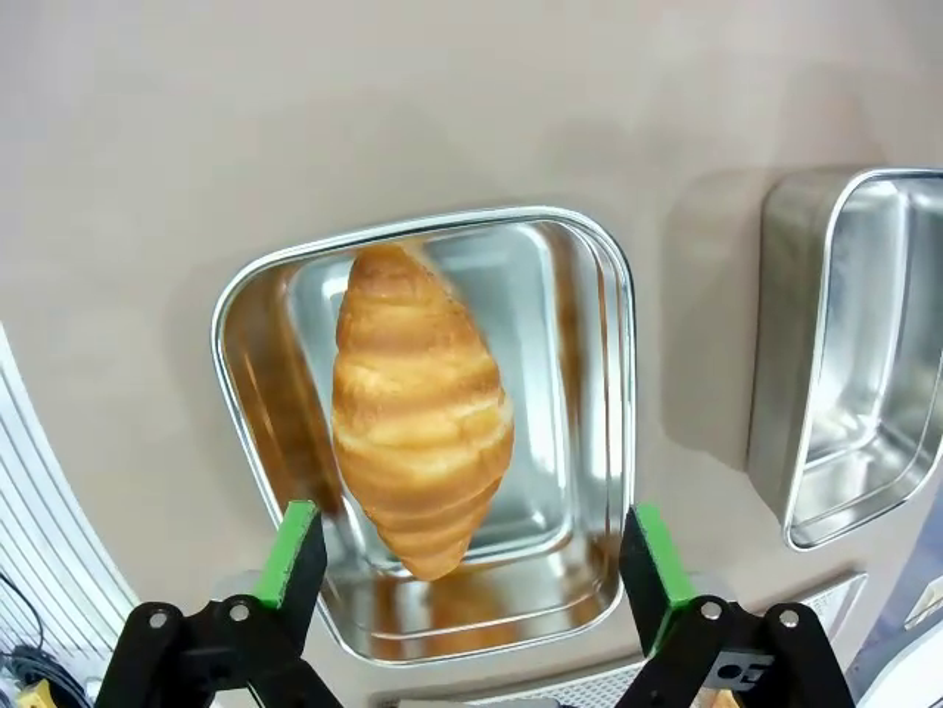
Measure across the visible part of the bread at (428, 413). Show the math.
True size ~ 6.5 cm
Edges: (332, 413), (512, 413)
Size in pixels = 512 - 332 = 180 px
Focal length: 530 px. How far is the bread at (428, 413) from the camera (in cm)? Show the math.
Distance from the camera = focal length * true size / size in pixels = 530 * 6.5 / 180 = 19.1 cm
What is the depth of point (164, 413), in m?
0.213
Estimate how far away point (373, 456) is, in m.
0.180
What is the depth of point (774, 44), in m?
0.178
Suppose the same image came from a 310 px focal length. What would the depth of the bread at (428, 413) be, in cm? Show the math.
Distance from the camera = focal length * true size / size in pixels = 310 * 6.5 / 180 = 11.2 cm
